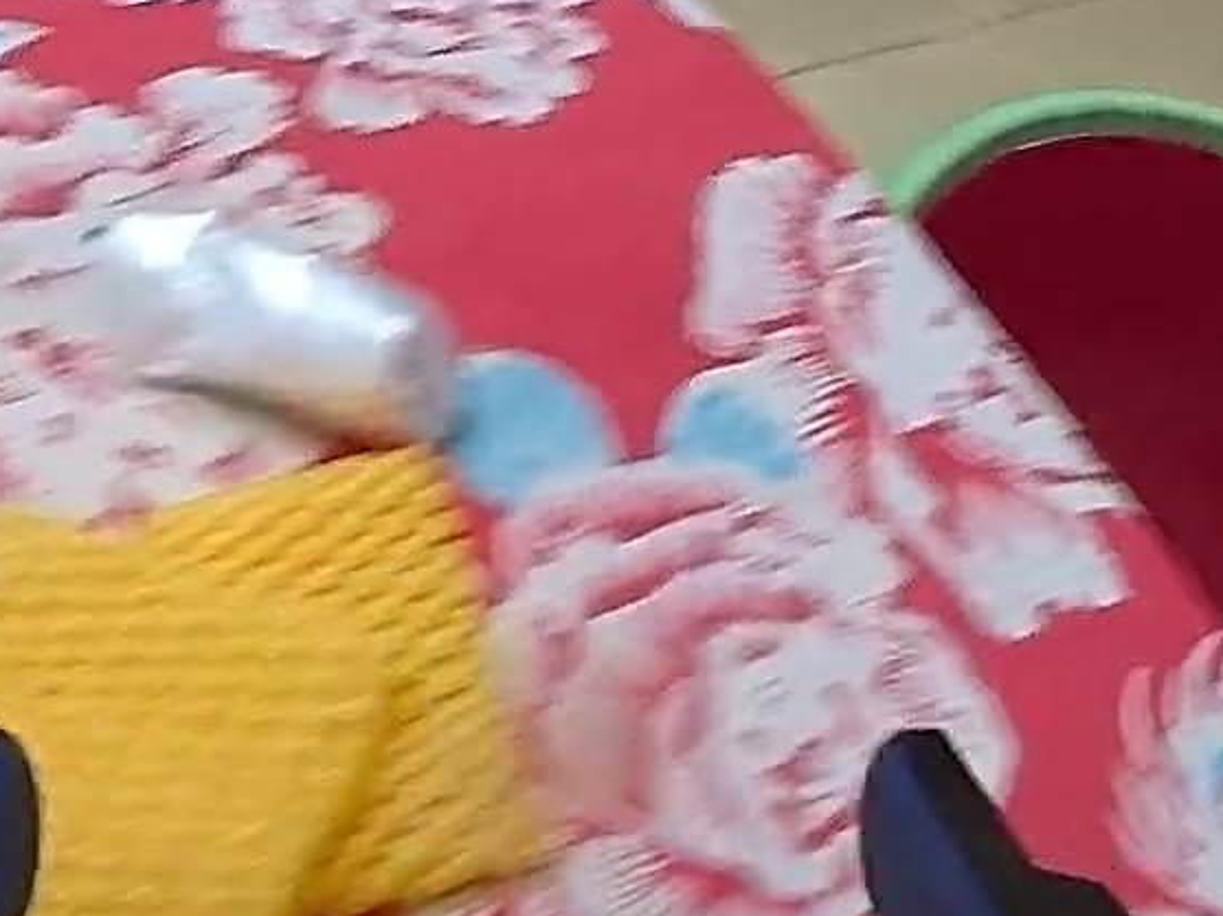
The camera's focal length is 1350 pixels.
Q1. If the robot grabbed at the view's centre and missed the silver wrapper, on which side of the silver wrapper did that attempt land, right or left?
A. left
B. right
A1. B

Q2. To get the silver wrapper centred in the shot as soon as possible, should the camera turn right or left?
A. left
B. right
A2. A

